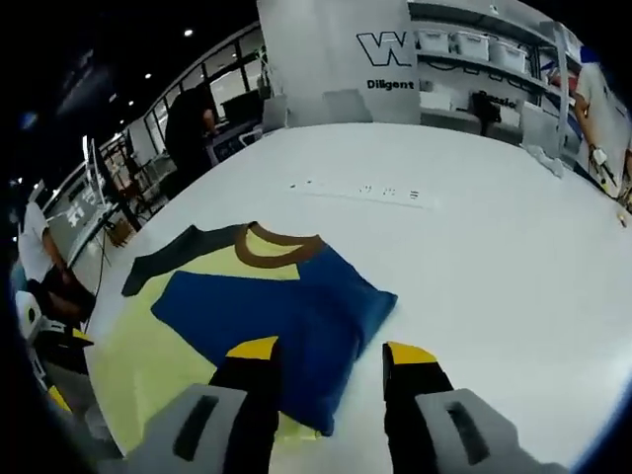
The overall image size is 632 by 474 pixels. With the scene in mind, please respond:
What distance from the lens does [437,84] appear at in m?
1.287

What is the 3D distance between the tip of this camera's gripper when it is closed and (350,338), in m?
0.041

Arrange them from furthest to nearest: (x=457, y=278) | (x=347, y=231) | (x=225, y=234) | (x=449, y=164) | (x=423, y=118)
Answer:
(x=423, y=118) > (x=449, y=164) > (x=225, y=234) > (x=347, y=231) > (x=457, y=278)

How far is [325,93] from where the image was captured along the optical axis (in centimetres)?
142.4

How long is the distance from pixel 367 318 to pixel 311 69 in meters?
2.617

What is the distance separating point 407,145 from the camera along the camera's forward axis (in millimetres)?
507

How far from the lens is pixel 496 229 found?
0.232 meters

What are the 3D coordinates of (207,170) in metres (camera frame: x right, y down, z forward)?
(-1.103, -0.714, 1.600)

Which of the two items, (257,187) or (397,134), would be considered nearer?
(257,187)

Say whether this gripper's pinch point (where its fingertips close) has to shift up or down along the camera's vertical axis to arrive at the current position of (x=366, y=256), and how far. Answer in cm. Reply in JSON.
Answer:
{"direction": "up", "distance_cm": 4.5}

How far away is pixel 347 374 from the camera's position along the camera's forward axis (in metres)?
0.140

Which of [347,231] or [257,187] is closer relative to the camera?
[347,231]

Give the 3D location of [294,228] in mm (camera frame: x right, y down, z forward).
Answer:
(-48, -28, 302)

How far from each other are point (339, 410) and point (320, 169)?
0.444 meters

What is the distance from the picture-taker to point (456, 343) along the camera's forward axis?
14.7cm

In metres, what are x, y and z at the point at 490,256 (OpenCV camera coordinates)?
(0.205, 0.011, 0.204)

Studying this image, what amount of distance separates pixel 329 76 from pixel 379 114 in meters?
0.744

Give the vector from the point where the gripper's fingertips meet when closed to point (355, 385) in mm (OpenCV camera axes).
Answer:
(11, 57, 13)

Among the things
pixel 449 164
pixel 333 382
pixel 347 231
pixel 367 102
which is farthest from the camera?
pixel 367 102

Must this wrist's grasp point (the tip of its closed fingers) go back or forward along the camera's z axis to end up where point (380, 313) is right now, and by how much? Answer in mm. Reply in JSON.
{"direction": "forward", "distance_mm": 43}

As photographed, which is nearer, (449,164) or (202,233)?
(202,233)

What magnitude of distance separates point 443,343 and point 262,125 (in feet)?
7.861

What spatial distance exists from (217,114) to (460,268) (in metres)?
4.448

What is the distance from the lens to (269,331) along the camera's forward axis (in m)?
0.181

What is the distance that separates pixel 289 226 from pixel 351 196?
0.383ft

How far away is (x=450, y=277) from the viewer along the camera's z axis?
197 mm

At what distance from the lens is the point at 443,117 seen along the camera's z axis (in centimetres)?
137.2
